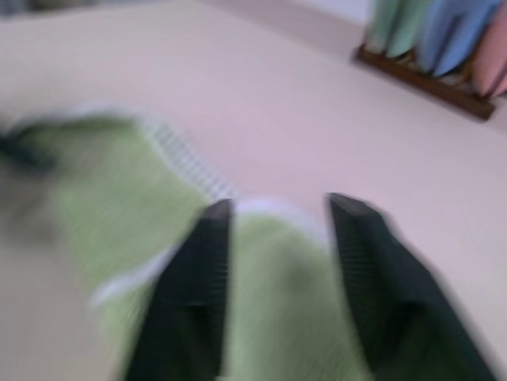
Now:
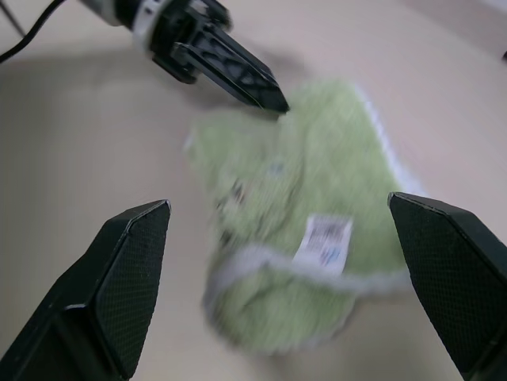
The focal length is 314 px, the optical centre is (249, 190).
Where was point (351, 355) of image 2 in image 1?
out of view
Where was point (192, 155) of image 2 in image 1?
[61, 228]
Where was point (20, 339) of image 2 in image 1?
on the gripper
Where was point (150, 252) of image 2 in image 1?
on the gripper
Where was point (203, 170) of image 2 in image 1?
[73, 241]
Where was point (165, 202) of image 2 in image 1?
on the gripper
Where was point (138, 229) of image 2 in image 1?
on the gripper
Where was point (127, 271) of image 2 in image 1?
on the gripper
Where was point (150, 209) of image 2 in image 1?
on the gripper
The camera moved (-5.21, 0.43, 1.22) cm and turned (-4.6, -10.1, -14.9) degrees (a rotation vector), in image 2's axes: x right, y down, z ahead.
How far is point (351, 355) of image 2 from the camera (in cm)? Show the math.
In image 1: out of view, so can't triangulate
Depth ≈ 14.8 cm
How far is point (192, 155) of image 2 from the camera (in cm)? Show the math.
In image 1: (61, 228)
Lens distortion: small
Without the rotation = (61, 228) rotated by (4.6, 10.1, 14.9) degrees = (129, 162)
Disparity in x = 129 - 192 = -63 px
Pixels from centre = 129 - 249 = -120 px
Depth = (focal length × move right - pixels from centre × move ahead) / disparity = (314 × (-5.21) - (-120) × 1.22) / (-63) = (-1635.94 - (-146.4)) / (-63) = -1489.54 / (-63) = 23.6 cm
